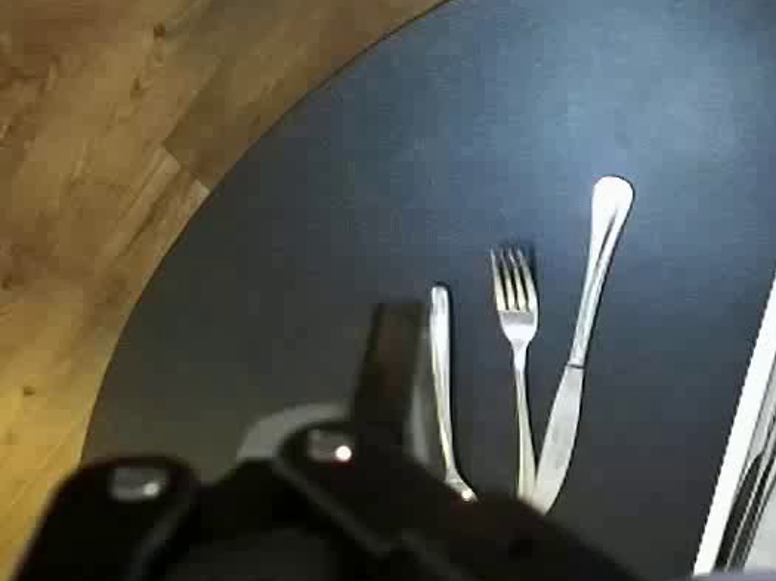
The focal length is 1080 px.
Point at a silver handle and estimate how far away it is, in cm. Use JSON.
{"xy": [609, 189], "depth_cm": 63.3}
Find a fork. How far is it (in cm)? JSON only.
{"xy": [516, 300], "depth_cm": 65.9}
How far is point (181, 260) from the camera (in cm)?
70.8
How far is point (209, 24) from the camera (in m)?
1.658
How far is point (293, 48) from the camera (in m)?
1.640
